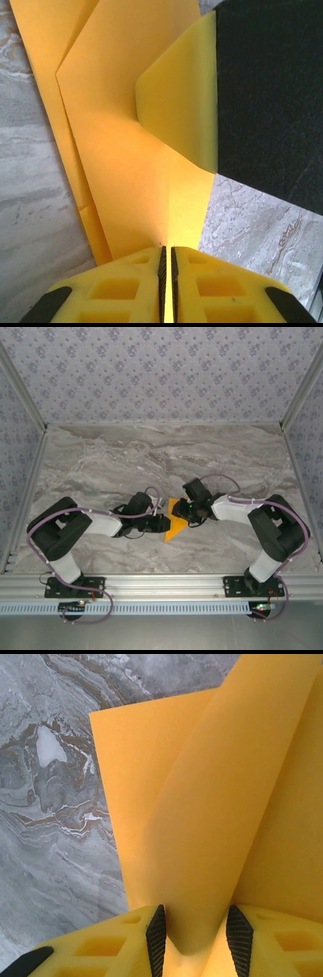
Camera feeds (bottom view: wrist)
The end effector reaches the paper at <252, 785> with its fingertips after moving 1.4 cm to the right, 4.6 cm up and 0.3 cm forward.
